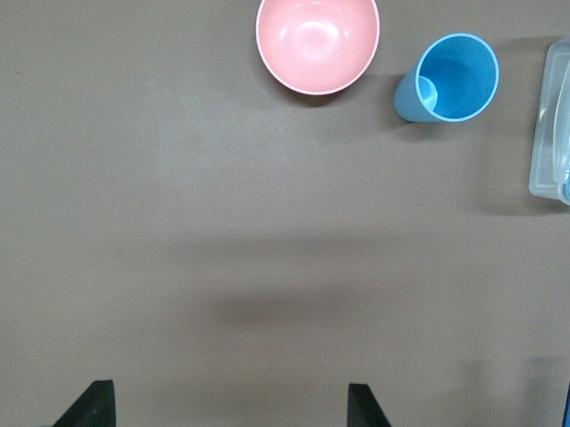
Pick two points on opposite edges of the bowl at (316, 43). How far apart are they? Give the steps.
Physical span ≈ 13.0 cm
Opposite edges: (258, 47), (376, 47)
Span in pixels = 376 − 258 = 118 px
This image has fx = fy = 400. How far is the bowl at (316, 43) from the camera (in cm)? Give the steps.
Distance = focal length × physical span ÷ span in pixels = 400 × 13.0 ÷ 118 = 44.1 cm
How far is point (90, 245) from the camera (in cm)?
52.0
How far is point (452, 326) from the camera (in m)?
0.545
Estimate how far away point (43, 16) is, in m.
0.471
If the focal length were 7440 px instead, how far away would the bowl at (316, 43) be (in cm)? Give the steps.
Distance = focal length × physical span ÷ span in pixels = 7440 × 13.0 ÷ 118 = 819.7 cm
